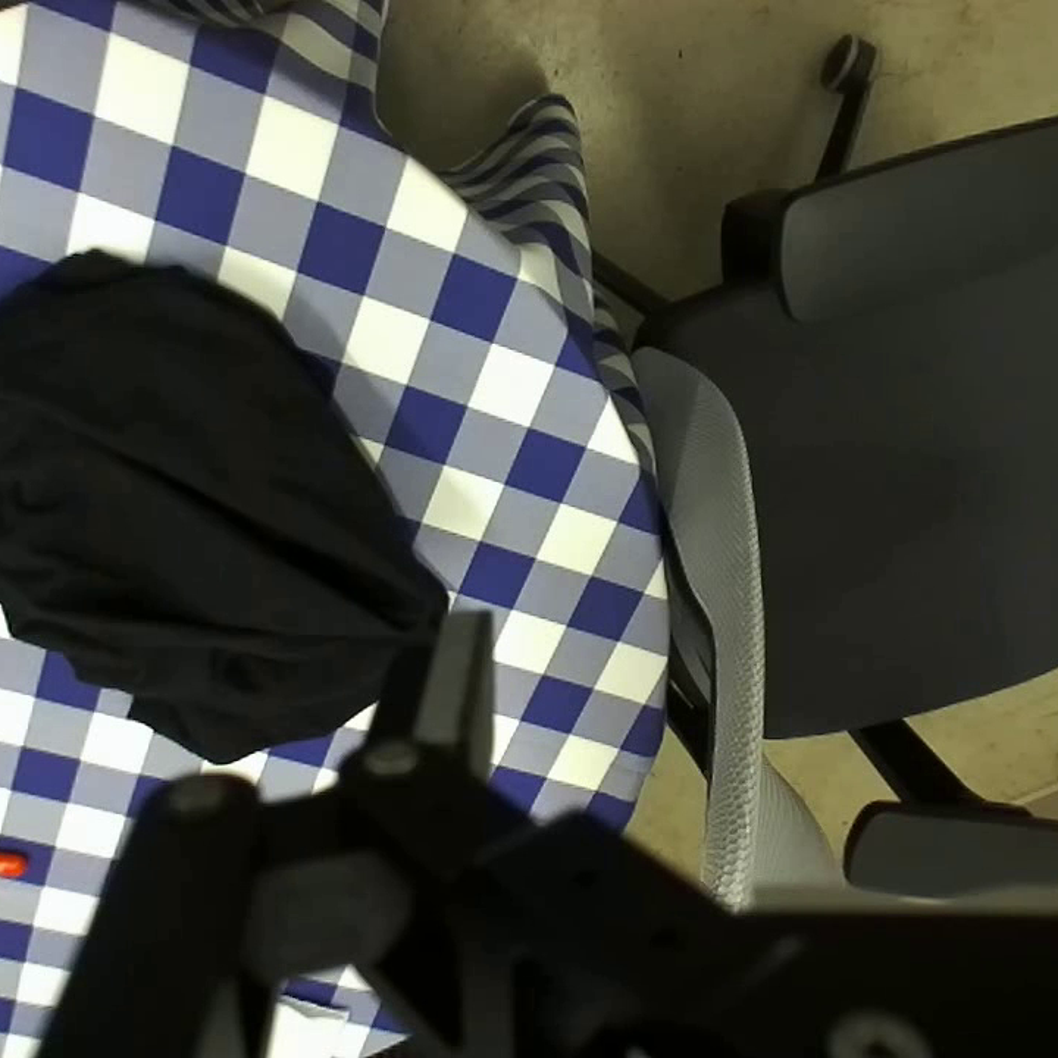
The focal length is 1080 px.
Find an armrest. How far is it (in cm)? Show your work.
Location: (916, 222)
Edge pixels: (925, 149), (962, 279)
Apparent span = sqrt((962 - 925)^2 + (279 - 149)^2) = 135 px
True span: about 10.7 cm
Distance = focal length * true span / apparent span = 1080 * 10.7 / 135 = 85.6 cm
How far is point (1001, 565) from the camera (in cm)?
108.5
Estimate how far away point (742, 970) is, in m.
0.080
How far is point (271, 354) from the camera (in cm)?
59.9
